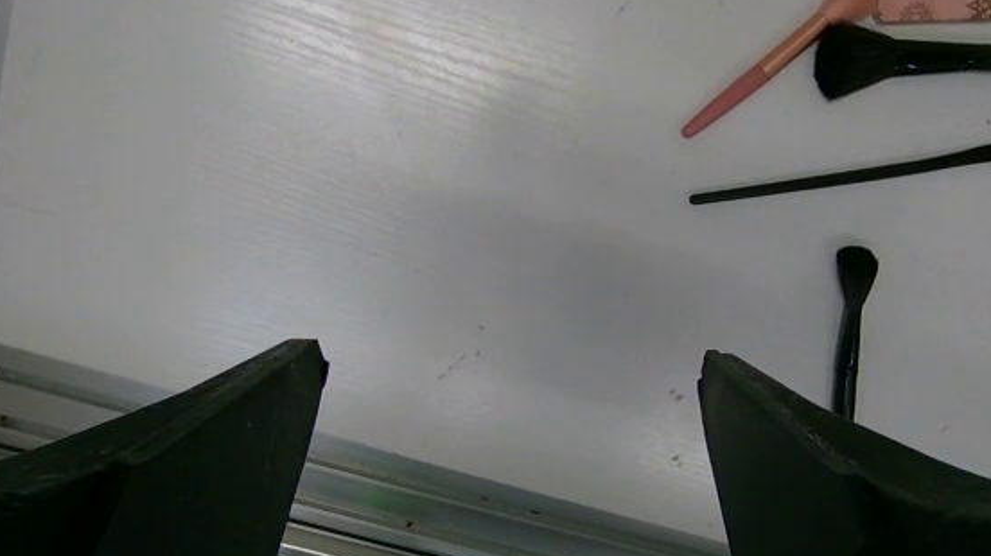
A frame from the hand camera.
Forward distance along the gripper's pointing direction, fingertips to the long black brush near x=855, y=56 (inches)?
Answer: around 9.3 inches
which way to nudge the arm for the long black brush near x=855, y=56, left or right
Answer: right
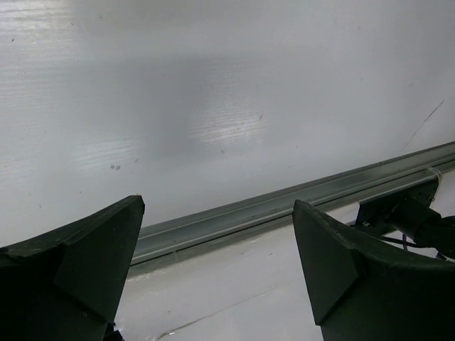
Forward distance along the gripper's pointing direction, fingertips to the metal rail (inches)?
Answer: around 7.0 inches
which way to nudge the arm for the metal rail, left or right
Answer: right
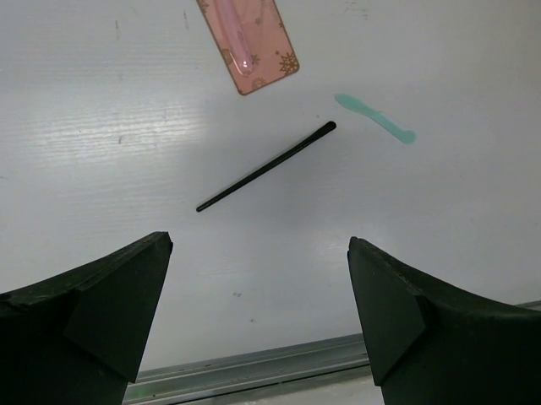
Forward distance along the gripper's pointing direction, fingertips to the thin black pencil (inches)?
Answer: around 8.4 inches
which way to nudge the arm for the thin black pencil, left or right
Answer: right
